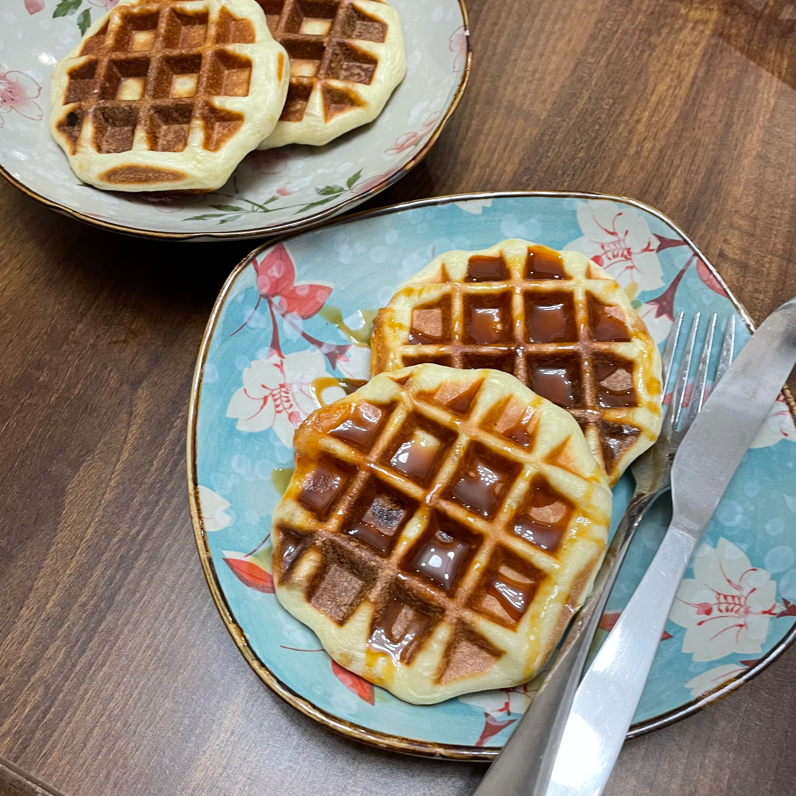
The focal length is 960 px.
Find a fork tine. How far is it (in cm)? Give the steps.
Pixel: (681, 380)
Opposite edges: (668, 435), (697, 312)
Span in the image = sqrt((697 - 668)^2 + (435 - 312)^2) = 126 px
Actual span: about 4.5 cm
Depth = focal length * actual span / span in the image = 960 * 4.5 / 126 = 34.3 cm
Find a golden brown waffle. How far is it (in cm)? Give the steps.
Pixel: (440, 529)
Opposite edges: (323, 644), (562, 410)
Span in the image = sqrt((562 - 323)^2 + (644 - 410)^2) = 334 px
Actual span: about 10.8 cm
Depth = focal length * actual span / span in the image = 960 * 10.8 / 334 = 31.0 cm
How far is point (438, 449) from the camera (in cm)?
33.0
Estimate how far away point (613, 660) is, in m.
0.287
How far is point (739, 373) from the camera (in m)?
0.334
